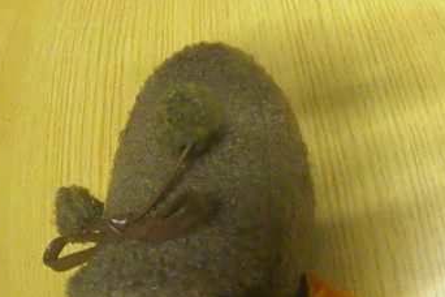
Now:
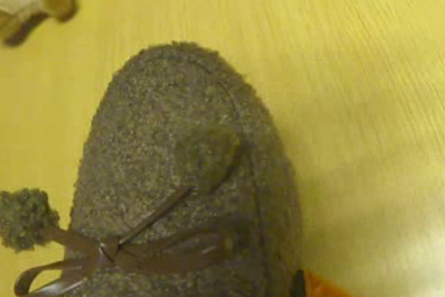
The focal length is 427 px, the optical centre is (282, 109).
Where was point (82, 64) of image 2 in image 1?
out of view
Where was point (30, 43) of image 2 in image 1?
out of view
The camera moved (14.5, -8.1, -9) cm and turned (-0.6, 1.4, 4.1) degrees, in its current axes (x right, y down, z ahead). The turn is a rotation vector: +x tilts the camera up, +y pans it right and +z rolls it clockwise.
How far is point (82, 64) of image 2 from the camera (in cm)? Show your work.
Match in image 1: out of view, so can't triangulate
Depth by eye ≈ 35.8 cm
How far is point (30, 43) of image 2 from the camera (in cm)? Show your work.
Match in image 1: out of view, so can't triangulate
Depth by eye ≈ 39.7 cm
